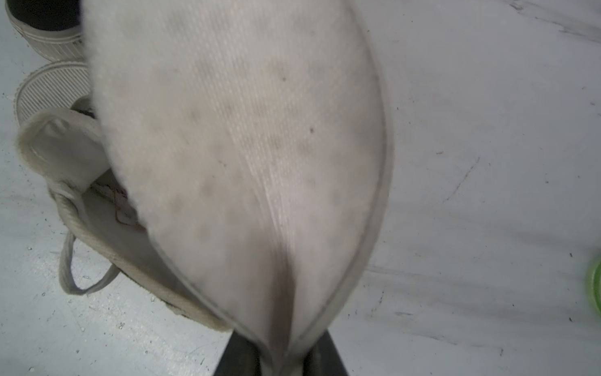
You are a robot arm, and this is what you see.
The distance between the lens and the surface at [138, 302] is 217mm.
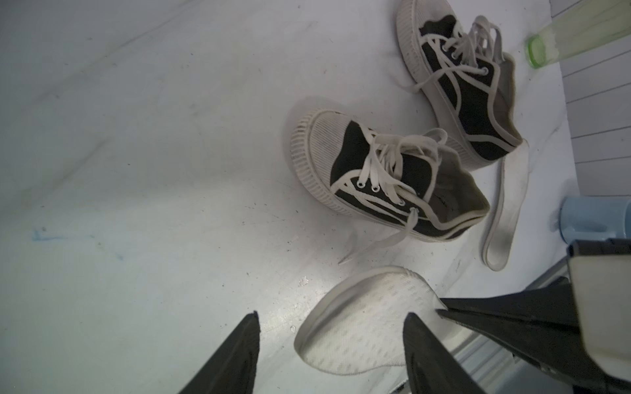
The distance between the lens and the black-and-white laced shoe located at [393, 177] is 216mm.
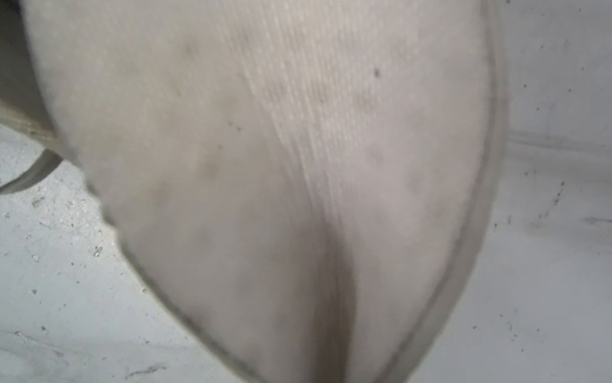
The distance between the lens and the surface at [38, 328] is 219mm.
